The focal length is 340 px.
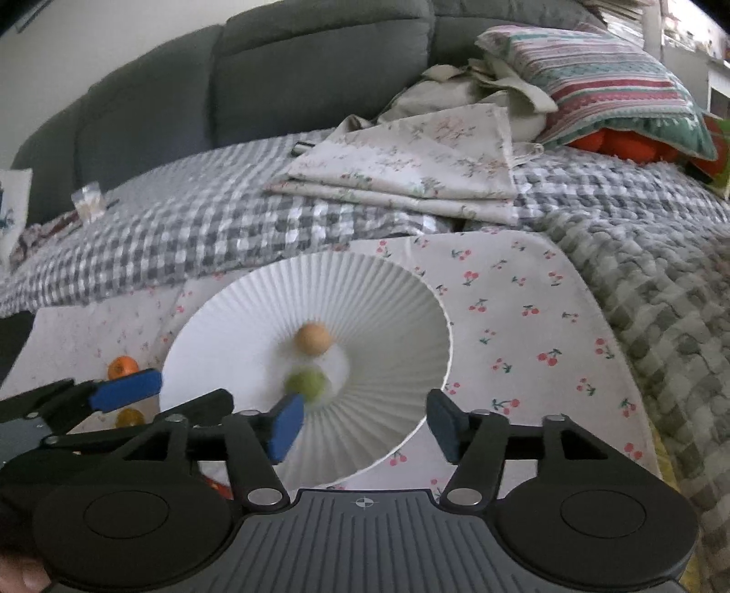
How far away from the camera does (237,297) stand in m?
0.29

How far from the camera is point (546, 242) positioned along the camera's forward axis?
298mm

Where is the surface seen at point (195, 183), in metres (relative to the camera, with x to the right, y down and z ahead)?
(-0.306, -0.237, 0.526)

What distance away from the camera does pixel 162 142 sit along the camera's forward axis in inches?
30.09

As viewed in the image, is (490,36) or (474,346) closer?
(474,346)

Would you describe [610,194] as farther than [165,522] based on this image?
Yes

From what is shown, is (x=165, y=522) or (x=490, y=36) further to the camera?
(x=490, y=36)

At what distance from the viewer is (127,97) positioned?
0.71 meters

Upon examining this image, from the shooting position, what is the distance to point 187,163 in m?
0.70

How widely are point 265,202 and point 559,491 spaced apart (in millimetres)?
427

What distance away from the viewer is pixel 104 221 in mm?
487

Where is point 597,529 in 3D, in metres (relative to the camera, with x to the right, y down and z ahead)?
(0.039, 0.037, 0.039)

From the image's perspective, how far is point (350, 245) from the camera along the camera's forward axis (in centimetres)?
34.1

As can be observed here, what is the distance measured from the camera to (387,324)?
26.0 centimetres

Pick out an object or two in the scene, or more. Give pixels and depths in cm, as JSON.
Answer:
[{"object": "tan fruit", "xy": [311, 338], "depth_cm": 25.2}, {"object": "white fluted plate", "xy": [392, 292], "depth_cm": 27.1}]

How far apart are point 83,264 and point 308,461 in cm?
51.2

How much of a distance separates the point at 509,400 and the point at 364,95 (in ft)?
2.43

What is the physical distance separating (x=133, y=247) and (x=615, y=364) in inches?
22.31
